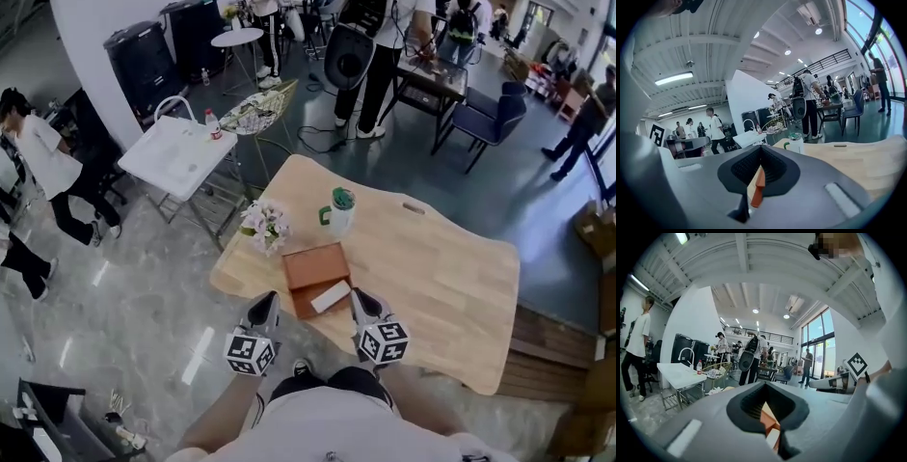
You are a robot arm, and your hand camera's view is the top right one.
Need the closer of the spot at pixel (761, 65) and the spot at pixel (801, 83) to the camera. the spot at pixel (801, 83)
quick q: the spot at pixel (757, 66) under 13000 mm from the cam? True or false? true
Next: the spot at pixel (820, 151) or the spot at pixel (710, 90), which is closer to the camera? the spot at pixel (820, 151)
Where along the depth axis is the spot at pixel (798, 143), counting from the camera? Roughly is fine. around 370 mm
What is the true 3D distance from the spot at pixel (799, 89) to the spot at pixel (761, 65)? Roughly is fine. around 6883 mm
Say whether the spot at pixel (799, 89) is located less than 3000 mm from the camera that shot this. True or false? true
